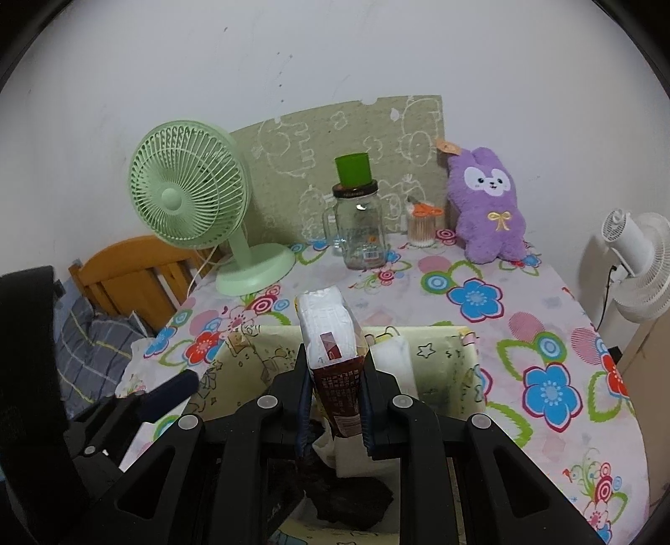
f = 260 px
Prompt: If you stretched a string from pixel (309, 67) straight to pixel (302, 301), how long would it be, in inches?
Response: About 18.9 in.

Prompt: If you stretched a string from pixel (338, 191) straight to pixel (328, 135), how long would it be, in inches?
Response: About 6.5 in.

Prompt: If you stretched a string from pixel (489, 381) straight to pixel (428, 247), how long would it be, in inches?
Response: About 11.5 in.

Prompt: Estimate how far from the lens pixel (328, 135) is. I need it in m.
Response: Roughly 0.437 m from the viewpoint.

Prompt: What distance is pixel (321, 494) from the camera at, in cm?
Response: Maybe 12.9 cm.

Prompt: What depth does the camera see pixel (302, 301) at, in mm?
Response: Somewhere near 123 mm.

